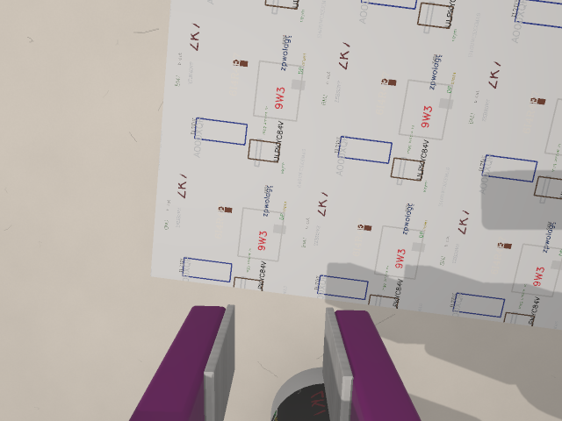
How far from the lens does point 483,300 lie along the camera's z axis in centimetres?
19.7

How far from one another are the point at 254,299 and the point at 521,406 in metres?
0.17

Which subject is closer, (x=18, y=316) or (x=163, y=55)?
(x=163, y=55)

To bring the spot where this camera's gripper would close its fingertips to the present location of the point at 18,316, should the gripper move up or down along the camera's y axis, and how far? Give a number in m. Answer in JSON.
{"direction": "down", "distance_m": 0.021}

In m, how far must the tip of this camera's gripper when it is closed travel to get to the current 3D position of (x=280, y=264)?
0.09

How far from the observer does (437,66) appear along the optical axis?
0.588 ft

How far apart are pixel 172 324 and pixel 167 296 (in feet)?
0.05

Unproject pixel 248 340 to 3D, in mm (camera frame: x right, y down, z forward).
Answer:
(-18, 75, 205)

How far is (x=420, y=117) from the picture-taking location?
0.18 m

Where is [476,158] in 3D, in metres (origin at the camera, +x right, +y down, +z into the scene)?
(0.102, -0.027, 0.186)

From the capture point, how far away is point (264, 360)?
0.21 m

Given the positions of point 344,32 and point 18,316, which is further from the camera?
point 18,316

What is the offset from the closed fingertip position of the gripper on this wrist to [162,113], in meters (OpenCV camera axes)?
(-0.061, -0.091, 0.076)

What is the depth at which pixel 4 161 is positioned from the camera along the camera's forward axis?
19.2 centimetres

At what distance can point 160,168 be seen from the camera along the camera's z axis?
190mm

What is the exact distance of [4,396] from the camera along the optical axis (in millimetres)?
214

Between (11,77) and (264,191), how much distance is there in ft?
0.47

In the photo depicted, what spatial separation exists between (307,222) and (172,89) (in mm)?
99

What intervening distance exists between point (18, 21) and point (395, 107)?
19.7 centimetres

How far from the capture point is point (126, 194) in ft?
0.63

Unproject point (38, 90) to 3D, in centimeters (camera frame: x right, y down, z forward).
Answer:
(-12.7, -6.3, 18.6)

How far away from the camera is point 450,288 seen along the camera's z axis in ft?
0.65

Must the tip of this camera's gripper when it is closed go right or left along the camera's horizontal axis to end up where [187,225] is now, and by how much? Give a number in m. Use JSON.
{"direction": "left", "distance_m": 0.051}

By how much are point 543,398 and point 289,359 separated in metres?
0.15
